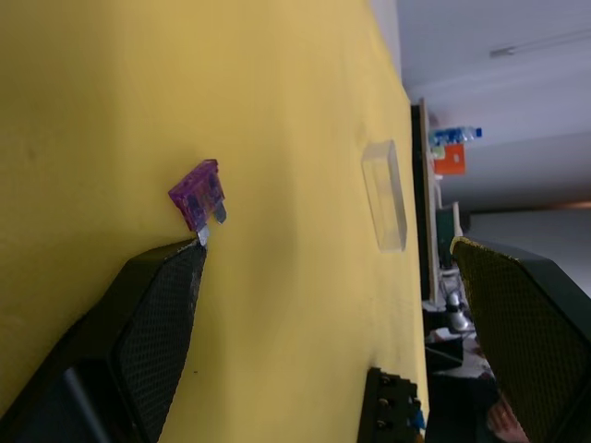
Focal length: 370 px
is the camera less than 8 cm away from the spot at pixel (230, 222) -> No.
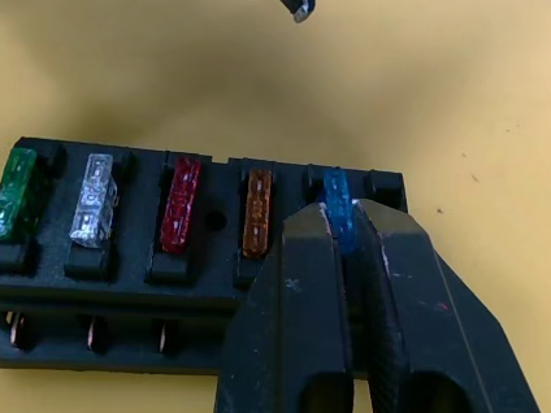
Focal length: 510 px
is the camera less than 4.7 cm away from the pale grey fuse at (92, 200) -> No.
